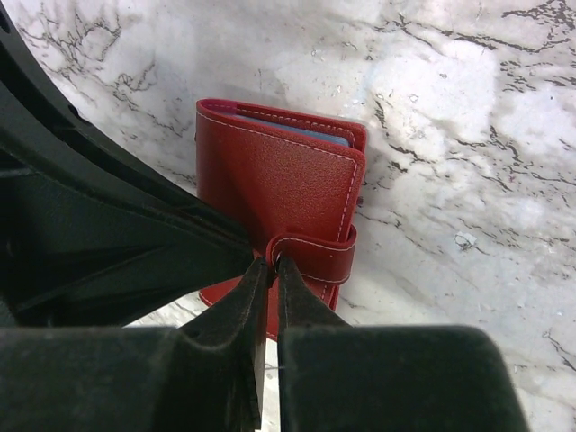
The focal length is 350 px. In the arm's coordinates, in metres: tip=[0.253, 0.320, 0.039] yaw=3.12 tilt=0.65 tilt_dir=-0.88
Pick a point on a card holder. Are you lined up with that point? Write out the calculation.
Card holder: pixel (281, 171)
Spot straight below the gripper: (301, 240)
Gap right in the image ≈ 0.001 m
Gap up in the image ≈ 0.039 m
Image right, in the arm's axes = (cos(yaw), sin(yaw)) = (cos(3.12), sin(3.12)) = (-1.000, 0.022)
Image up, in the arm's axes = (-sin(yaw), cos(yaw)) = (-0.022, -1.000)
Move = gap right * image right + gap up * image up = 0.001 * (-1.000, 0.022) + 0.039 * (-0.022, -1.000) = (-0.002, -0.039) m
New position = tip + move = (0.253, 0.320) + (-0.002, -0.039) = (0.251, 0.281) m
Length of the move = sqrt((-0.002)^2 + (-0.039)^2) = 0.039 m
Lined up (within 0.02 m)? 0.039 >= 0.02, so no
